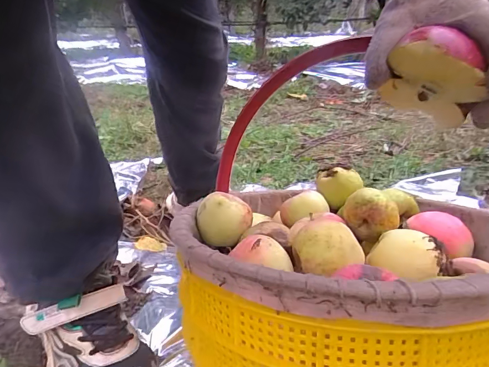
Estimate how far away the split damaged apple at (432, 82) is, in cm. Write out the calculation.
Opposite edges: (377, 89), (487, 89)
Actual size: about 8.5 cm
Apparent size = 487 - 377 = 110 px
Focal length: about 370 px
Depth = focal length * actual size / apparent size = 370 * 8.5 / 110 = 28.6 cm
